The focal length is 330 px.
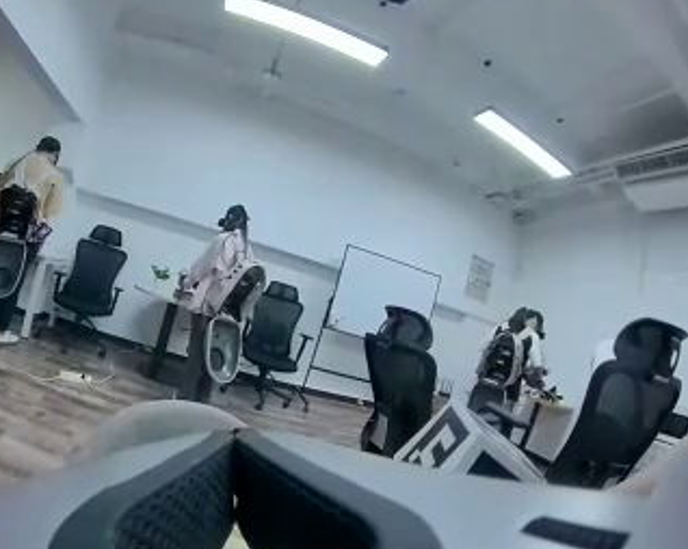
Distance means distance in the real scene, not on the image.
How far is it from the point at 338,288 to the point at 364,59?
191.8cm

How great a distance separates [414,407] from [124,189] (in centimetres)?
286.7

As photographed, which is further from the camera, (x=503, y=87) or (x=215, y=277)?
(x=503, y=87)

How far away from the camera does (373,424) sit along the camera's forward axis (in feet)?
4.982

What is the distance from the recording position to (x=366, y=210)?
3.488 m

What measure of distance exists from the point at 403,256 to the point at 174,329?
250.3 centimetres

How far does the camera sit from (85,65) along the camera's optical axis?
5.908 ft

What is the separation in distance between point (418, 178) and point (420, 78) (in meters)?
1.173

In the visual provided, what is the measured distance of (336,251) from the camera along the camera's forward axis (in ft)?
11.015

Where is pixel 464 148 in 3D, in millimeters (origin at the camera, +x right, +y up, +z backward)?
(1375, 1369, -3637)

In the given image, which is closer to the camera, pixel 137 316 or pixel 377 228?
pixel 137 316

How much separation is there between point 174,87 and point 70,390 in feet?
9.405

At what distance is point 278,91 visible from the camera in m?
2.978

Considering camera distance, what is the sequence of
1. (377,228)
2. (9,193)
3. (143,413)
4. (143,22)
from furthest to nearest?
(377,228), (143,22), (9,193), (143,413)

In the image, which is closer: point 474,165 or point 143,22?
point 143,22

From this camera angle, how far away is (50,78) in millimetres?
1432

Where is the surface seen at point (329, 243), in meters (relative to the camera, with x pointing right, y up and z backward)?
(-0.134, 0.316, -3.327)

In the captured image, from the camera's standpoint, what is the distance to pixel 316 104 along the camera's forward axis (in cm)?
312.2

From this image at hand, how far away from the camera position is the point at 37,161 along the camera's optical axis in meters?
1.483

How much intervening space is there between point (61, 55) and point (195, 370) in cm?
246.4

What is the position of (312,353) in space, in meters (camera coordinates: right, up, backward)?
(-0.282, -0.764, -3.141)

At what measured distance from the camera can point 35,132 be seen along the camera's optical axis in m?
2.028

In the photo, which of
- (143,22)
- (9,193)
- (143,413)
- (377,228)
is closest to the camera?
(143,413)
